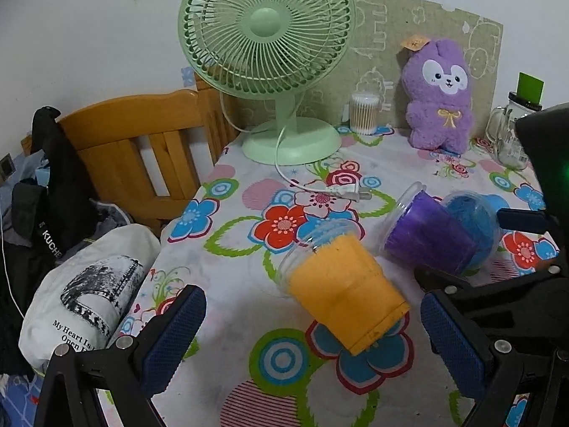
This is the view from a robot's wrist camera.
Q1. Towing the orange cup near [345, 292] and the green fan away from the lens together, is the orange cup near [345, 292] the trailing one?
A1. yes

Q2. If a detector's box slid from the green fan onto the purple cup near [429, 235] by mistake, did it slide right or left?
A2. right

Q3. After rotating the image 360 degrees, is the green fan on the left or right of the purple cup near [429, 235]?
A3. left

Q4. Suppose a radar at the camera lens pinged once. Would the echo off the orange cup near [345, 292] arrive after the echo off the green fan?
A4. no

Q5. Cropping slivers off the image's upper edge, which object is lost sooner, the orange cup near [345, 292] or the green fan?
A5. the green fan

